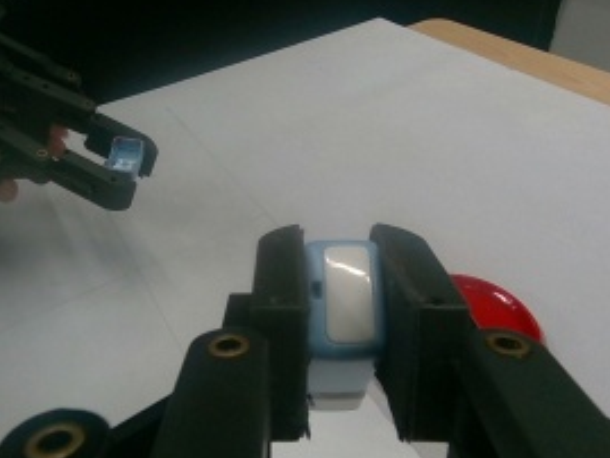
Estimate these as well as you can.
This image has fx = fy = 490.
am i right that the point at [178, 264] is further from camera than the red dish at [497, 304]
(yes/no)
yes
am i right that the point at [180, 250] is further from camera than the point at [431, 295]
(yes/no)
yes
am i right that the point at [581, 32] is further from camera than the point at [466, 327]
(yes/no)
yes
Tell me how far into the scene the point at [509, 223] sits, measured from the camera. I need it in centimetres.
31.2 centimeters
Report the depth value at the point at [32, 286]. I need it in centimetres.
30.0 centimeters
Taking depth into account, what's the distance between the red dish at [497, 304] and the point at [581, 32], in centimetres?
173.2 centimeters
